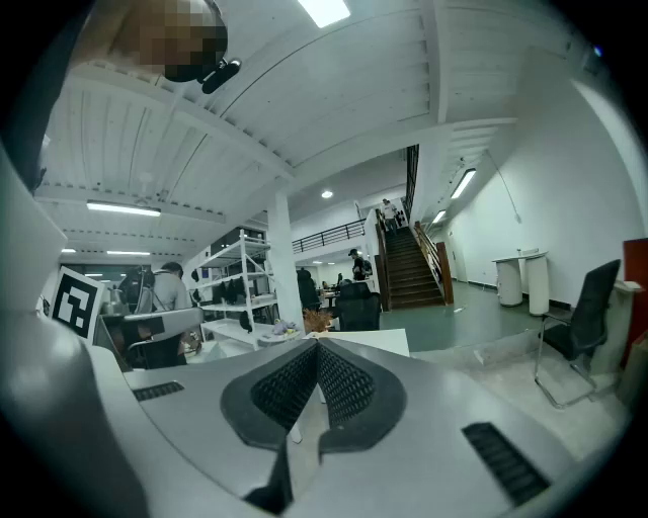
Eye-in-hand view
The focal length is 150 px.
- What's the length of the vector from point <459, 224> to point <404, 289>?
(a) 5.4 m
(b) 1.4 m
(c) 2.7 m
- (c)
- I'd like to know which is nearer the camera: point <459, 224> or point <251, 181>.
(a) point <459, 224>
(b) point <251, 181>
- (b)
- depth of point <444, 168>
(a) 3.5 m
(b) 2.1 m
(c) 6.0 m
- (b)
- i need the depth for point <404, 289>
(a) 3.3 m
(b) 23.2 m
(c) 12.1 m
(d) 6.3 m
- (a)
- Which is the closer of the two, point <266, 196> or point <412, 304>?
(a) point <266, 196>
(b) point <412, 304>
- (a)
